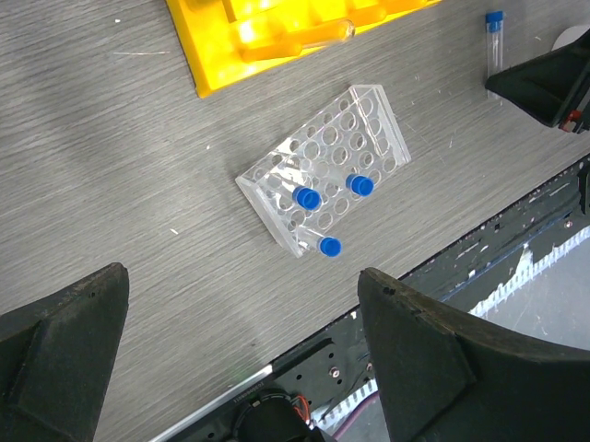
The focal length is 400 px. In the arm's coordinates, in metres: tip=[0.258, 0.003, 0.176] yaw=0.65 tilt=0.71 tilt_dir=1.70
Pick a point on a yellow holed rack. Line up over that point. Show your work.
Yellow holed rack: pixel (244, 36)
Where the gripper would land: (157, 192)
Offset right in the image ≈ 0.063 m
Offset up in the image ≈ 0.108 m
Image right, in the arm's axes = (cos(yaw), sin(yaw)) = (cos(0.65), sin(0.65)) = (0.796, 0.605)
Image up, in the arm's axes = (-sin(yaw), cos(yaw)) = (-0.605, 0.796)
Move = offset right · image right + offset up · image up = 0.063 · (0.796, 0.605) + 0.108 · (-0.605, 0.796) = (-0.015, 0.124) m
Goal = tip + move = (0.258, 0.003) + (-0.015, 0.124) = (0.243, 0.127) m
Distance to move = √((-0.015)² + 0.124²) = 0.125 m
Lined up before moving (within 0.02 m)? 0.125 ≥ 0.02, so no
